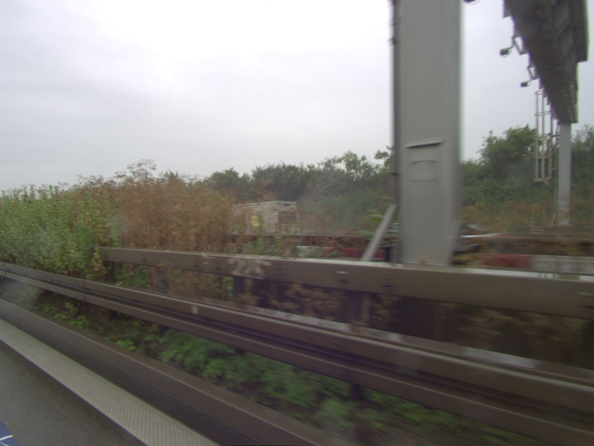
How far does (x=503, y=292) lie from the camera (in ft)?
6.63

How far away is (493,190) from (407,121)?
24745 millimetres

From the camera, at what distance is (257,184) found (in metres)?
5.91

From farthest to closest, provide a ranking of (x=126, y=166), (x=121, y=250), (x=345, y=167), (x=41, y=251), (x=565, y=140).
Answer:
(x=345, y=167), (x=565, y=140), (x=126, y=166), (x=41, y=251), (x=121, y=250)

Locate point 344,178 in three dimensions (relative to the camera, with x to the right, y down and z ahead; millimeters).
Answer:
(3958, -3650, 31876)

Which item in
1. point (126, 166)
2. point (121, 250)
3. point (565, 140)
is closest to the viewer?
point (121, 250)

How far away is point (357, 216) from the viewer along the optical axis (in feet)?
17.9

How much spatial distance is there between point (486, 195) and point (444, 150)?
24850mm

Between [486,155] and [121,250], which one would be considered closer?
[121,250]

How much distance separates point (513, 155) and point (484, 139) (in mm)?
2761

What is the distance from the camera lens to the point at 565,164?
20043mm

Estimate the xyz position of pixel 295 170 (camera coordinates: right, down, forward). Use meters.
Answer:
(-0.21, -4.84, 35.25)

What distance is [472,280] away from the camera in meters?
2.11

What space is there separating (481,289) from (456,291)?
0.13 metres

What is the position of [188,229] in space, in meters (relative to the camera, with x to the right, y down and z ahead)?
(-1.44, 0.09, 4.79)

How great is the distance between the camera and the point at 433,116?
11.6ft

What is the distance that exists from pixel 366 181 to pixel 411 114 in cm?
2913

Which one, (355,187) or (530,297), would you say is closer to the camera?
(530,297)

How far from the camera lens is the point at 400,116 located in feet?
12.4

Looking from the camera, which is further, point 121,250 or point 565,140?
point 565,140

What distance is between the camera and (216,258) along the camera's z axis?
5.31 m

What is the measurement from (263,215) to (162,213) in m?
1.65

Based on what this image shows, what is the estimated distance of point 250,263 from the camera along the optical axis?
559 centimetres
